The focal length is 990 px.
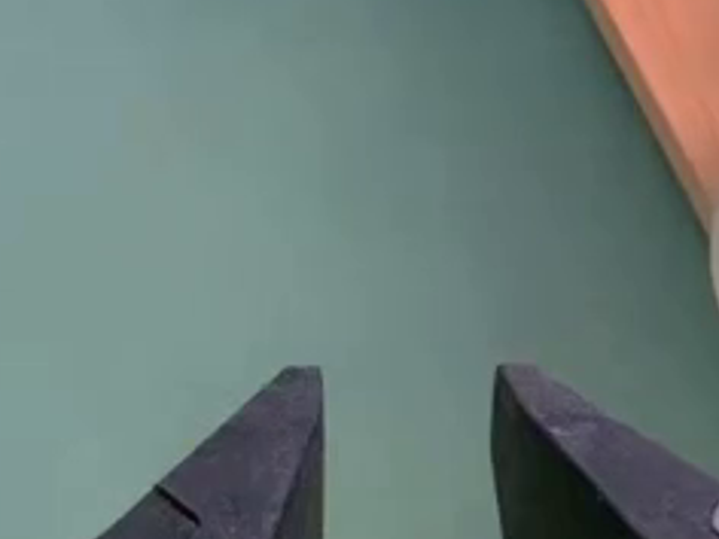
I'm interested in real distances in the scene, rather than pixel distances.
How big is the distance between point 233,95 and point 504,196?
0.098 metres

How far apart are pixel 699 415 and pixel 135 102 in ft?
0.681

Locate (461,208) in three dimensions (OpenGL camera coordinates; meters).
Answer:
(0.032, 0.019, -0.314)

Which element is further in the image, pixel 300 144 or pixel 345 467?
pixel 300 144

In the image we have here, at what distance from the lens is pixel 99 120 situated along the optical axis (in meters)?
0.338

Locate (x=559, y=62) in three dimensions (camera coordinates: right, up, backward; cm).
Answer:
(6.5, 6.8, -32.8)

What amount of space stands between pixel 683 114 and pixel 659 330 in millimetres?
66

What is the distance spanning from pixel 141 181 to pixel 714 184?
0.587ft

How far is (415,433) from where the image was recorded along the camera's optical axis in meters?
0.292

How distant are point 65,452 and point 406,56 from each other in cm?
16.9

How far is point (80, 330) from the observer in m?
0.313

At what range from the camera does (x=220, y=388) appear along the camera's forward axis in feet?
0.993

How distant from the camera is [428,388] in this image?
29.6 centimetres

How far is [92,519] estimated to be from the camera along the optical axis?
0.961ft

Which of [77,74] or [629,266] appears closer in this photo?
[629,266]

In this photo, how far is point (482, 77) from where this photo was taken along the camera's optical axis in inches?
12.94

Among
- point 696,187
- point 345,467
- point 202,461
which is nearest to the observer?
point 202,461

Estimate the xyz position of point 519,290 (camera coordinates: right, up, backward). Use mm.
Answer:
(48, -6, -303)

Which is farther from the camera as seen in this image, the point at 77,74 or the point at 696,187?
the point at 77,74

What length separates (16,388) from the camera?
0.309 m

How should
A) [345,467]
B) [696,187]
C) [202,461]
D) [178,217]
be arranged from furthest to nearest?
[178,217] → [345,467] → [696,187] → [202,461]

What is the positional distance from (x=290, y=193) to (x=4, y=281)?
0.098 meters

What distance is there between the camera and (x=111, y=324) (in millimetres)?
313
